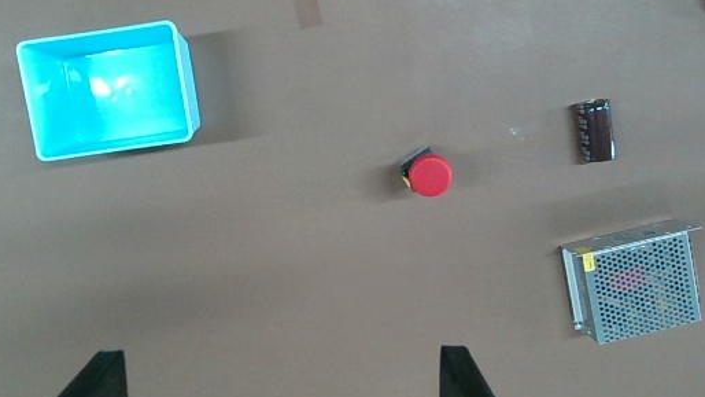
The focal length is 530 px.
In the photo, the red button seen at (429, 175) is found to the right of the gripper.
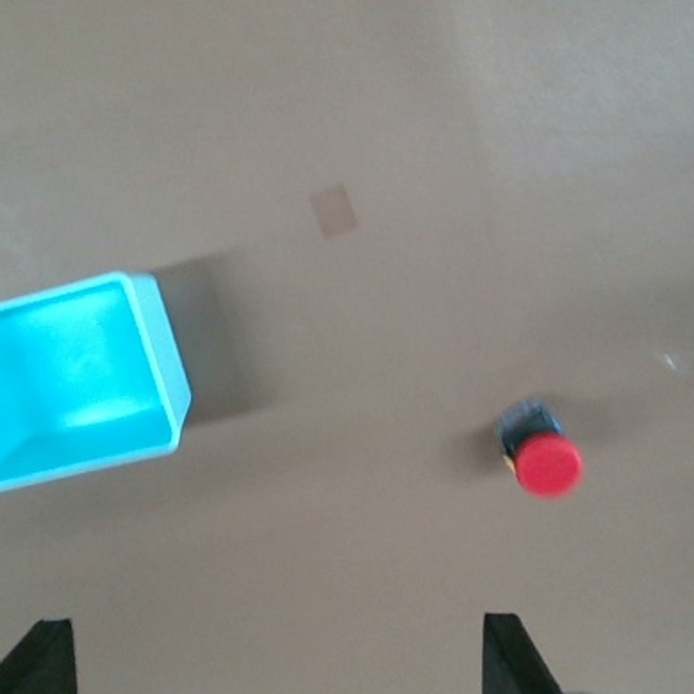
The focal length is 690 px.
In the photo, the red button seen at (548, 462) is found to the right of the gripper.
